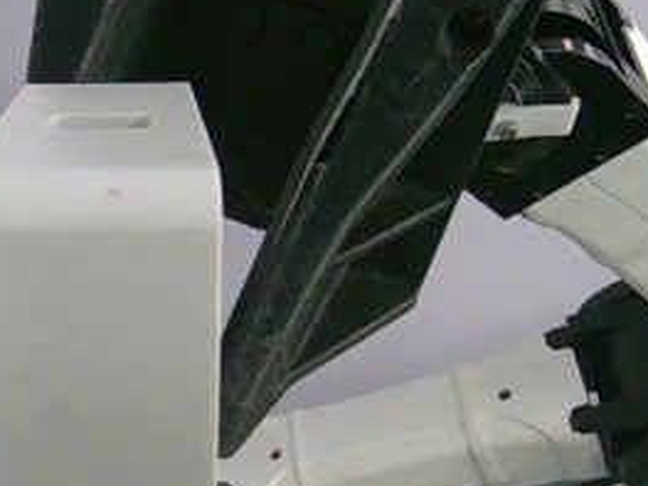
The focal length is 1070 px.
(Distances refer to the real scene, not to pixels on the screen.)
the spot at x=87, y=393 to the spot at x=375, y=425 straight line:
47.1 cm.
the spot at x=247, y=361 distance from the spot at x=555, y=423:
38.4 cm.
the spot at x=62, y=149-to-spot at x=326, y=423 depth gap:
46.6 cm.
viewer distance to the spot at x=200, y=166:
9.4 cm.
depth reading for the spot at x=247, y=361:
16.9 cm.
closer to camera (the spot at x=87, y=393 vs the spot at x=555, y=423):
The spot at x=87, y=393.
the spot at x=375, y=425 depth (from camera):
55.3 cm.
